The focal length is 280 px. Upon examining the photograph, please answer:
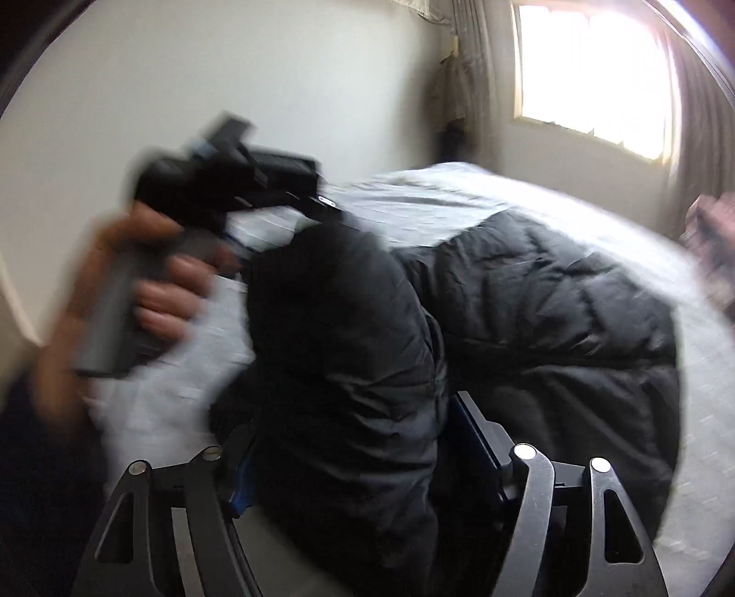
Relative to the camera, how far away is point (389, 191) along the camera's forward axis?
2.799 feet

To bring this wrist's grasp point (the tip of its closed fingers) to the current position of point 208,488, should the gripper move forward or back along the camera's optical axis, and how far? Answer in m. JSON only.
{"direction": "back", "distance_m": 0.074}

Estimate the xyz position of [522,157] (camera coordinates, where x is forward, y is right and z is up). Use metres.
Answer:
(1.719, 1.195, 1.257)

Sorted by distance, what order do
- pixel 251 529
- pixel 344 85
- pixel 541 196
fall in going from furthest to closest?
pixel 344 85 → pixel 541 196 → pixel 251 529

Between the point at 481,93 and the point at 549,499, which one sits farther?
the point at 481,93

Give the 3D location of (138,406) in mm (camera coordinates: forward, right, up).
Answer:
(185, -209, -79)

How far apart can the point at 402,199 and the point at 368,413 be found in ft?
2.616

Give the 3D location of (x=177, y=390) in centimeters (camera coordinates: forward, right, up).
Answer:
(20.7, -17.2, -6.4)

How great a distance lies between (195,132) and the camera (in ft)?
2.851

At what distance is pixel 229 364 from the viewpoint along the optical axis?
23.9 centimetres

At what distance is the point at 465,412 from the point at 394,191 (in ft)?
2.919

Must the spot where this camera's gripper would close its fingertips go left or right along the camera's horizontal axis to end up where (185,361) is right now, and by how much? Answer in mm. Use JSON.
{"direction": "left", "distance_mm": 183}

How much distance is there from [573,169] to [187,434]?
2.448 m

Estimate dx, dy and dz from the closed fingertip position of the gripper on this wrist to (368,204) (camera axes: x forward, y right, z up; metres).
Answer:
(0.615, -0.005, 0.353)

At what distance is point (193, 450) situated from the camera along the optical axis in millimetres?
163

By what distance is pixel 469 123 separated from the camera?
1.694 meters

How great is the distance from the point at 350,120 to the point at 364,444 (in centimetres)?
178.0

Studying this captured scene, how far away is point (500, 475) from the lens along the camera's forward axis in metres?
0.066

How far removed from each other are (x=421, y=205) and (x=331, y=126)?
1.045 m

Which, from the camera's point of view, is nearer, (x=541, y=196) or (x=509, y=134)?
(x=541, y=196)

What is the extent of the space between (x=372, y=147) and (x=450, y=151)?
699 mm

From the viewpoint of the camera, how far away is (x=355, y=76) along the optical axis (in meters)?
1.229

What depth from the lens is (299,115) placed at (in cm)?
117.2

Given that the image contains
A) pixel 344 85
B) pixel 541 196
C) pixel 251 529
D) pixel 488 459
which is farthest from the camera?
pixel 344 85

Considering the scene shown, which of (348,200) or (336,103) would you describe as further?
(336,103)

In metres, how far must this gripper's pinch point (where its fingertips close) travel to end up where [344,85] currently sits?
1.768

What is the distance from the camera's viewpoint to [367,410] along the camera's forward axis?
91mm
